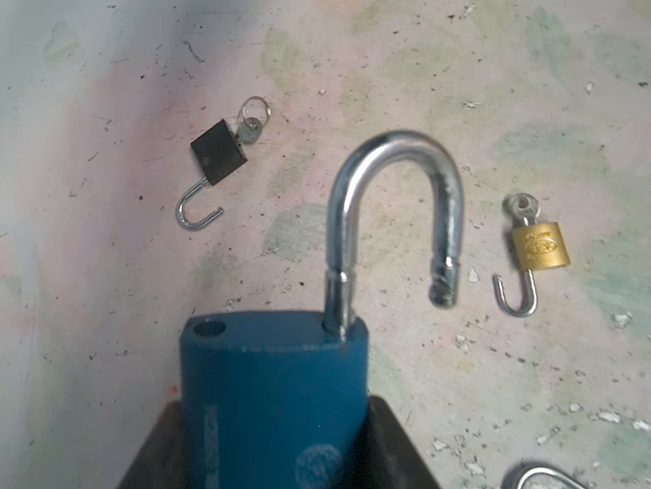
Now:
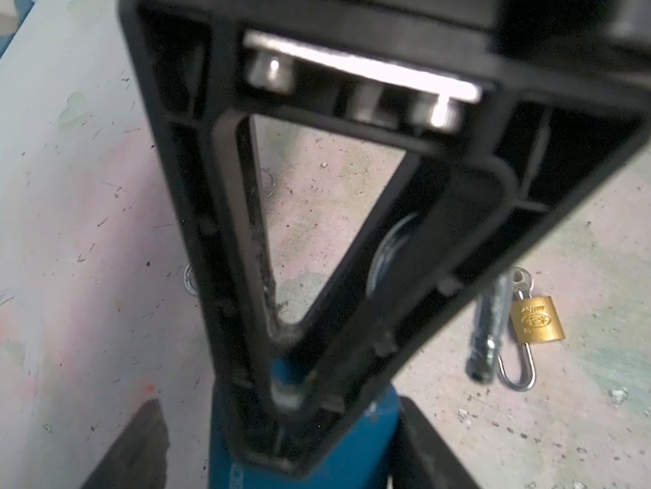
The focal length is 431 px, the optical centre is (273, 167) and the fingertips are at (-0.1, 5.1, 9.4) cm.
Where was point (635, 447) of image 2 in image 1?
[635, 370]
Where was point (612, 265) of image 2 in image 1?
[625, 190]
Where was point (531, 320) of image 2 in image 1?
[535, 246]
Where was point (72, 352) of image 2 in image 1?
[68, 286]
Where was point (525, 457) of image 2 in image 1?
[522, 380]
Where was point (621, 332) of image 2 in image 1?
[629, 257]
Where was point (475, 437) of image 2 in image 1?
[471, 362]
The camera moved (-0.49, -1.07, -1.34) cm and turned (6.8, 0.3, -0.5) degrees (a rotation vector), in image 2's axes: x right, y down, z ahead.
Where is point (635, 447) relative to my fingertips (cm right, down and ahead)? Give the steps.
Match in image 1: (635, 370)
Lens distortion: small, but non-square pixels can throw off triangulation
Depth ≈ 19.4 cm
Right of the camera ≈ 16.5 cm
Down from the camera ≈ 11.7 cm
Offset = (right, down, depth) − fingertips = (16.5, 11.7, 19.4) − (-0.1, 5.1, 9.4) = (16.6, 6.6, 10.0) cm
Between the fingers? no
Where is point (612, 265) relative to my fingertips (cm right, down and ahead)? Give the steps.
Match in image 1: (625, 190)
Lens distortion: small, but non-square pixels can throw off triangulation
Depth ≈ 22.4 cm
Right of the camera ≈ 17.8 cm
Down from the camera ≈ 4.7 cm
Offset = (right, down, depth) − fingertips = (17.8, 4.7, 22.4) − (-0.1, 5.1, 9.4) = (17.9, -0.4, 13.0) cm
Between the fingers? no
